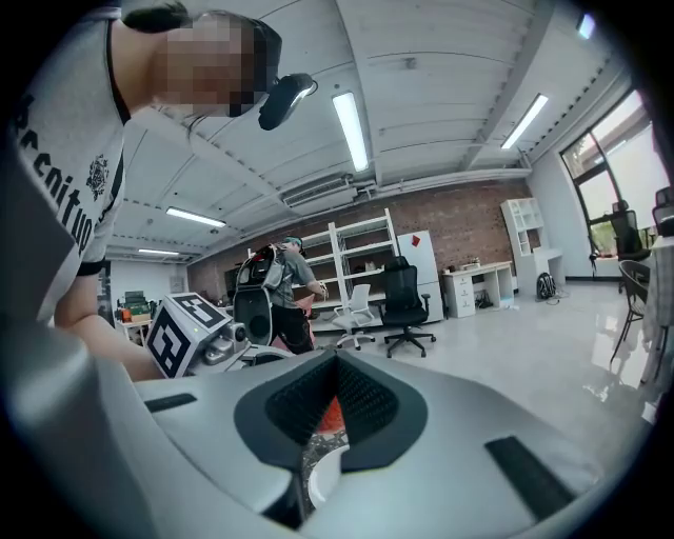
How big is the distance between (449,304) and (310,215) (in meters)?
3.020

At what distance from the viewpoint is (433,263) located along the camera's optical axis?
2.085 metres

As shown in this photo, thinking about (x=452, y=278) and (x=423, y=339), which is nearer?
(x=423, y=339)

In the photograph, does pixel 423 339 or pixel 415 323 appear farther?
pixel 423 339

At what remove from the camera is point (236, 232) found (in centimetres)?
346.9

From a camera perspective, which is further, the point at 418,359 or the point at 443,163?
the point at 443,163

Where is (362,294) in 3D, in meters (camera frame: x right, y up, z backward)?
(0.334, -0.332, -2.036)

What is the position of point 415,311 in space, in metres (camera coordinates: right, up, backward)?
(0.866, -0.469, -1.626)

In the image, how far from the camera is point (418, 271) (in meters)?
2.135

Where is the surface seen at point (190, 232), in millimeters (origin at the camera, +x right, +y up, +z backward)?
(-3403, 849, -2865)

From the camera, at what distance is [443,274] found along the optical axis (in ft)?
7.726

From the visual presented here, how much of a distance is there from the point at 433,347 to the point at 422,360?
0.265 metres

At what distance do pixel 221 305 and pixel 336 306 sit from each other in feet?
10.179

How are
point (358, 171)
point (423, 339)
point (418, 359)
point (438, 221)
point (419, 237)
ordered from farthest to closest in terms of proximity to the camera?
point (438, 221) > point (419, 237) > point (358, 171) > point (423, 339) > point (418, 359)

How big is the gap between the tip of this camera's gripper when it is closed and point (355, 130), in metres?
1.794

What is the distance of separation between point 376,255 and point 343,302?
991 mm

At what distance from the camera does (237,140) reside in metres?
1.323

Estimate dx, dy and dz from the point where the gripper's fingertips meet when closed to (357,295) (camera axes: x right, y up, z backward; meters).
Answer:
(0.285, -0.309, -2.029)

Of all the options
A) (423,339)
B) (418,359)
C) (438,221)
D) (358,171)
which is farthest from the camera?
(438,221)

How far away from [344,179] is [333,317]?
215.3 cm

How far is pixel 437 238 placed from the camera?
2.481 metres

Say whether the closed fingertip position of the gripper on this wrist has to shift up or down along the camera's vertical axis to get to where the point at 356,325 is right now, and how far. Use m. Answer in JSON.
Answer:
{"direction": "down", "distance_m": 0.630}

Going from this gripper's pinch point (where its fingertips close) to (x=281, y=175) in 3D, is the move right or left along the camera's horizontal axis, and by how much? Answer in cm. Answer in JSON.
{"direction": "left", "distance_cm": 82.7}

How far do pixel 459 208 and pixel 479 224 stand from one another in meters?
0.472

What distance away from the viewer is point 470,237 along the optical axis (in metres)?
2.311

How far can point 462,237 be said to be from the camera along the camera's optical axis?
2351 mm

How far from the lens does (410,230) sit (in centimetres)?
261.5
